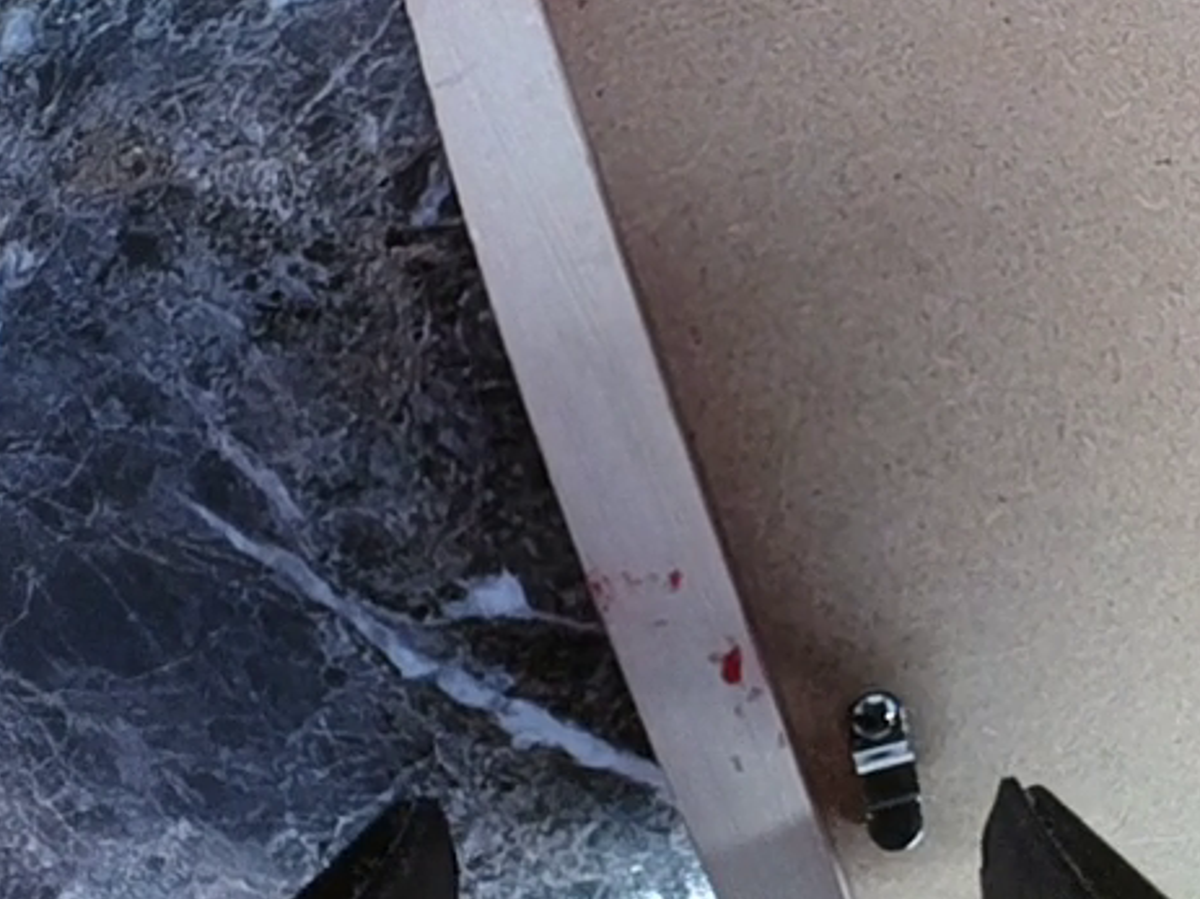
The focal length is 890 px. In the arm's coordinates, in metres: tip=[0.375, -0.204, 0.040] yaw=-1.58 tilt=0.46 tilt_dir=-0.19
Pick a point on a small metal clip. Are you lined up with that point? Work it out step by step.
Small metal clip: at (882, 739)
Where the gripper would land: (715, 816)
Error right in the picture ≈ 0.022 m
Error up in the picture ≈ 0.007 m
Picture right, in the arm's axes = (cos(yaw), sin(yaw)) = (cos(-1.58), sin(-1.58)) = (-0.009, -1.000)
Picture up, in the arm's axes = (-sin(yaw), cos(yaw)) = (1.000, -0.009)
Move = error right · picture right + error up · picture up = 0.022 · (-0.009, -1.000) + 0.007 · (1.000, -0.009) = (0.007, -0.022) m
New position = tip + move = (0.375, -0.204) + (0.007, -0.022) = (0.382, -0.226) m
Distance to move = √(0.007² + (-0.022)²) = 0.023 m
Lined up (within 0.02 m)? 0.023 ≥ 0.02, so no
